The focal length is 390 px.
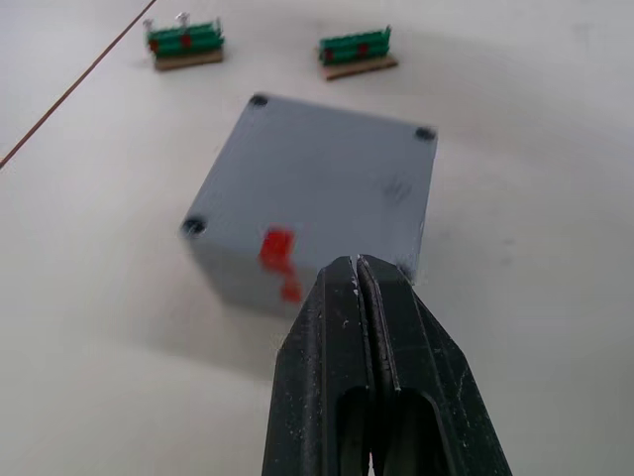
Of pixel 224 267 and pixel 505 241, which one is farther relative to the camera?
pixel 505 241

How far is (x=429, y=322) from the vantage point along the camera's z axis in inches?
2.68

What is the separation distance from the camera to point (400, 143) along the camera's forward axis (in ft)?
0.490

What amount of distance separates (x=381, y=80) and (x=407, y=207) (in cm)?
15.2

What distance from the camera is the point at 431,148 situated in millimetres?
149

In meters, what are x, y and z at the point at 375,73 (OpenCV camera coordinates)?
(0.039, -0.108, 0.258)

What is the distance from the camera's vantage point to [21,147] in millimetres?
213

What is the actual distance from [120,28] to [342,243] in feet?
0.844

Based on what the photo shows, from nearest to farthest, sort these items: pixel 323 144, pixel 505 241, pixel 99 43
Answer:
pixel 323 144, pixel 505 241, pixel 99 43

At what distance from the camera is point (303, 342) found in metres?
0.067

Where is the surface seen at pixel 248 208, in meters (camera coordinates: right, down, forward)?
(-0.023, -0.009, 0.131)

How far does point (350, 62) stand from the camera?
256 mm

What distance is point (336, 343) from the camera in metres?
0.064

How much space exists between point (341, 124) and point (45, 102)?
19.4 centimetres

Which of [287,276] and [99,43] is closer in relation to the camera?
[287,276]

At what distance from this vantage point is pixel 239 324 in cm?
16.3

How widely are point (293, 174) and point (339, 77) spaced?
0.142 metres

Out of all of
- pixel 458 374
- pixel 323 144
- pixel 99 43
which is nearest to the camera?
pixel 458 374

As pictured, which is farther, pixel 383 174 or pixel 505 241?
pixel 505 241

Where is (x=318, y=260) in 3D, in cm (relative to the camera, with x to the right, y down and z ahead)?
(0.0, 0.7, 12.1)

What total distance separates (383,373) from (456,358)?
0.012 m

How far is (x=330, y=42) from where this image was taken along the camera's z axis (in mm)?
248

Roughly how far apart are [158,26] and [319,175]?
21.8 cm
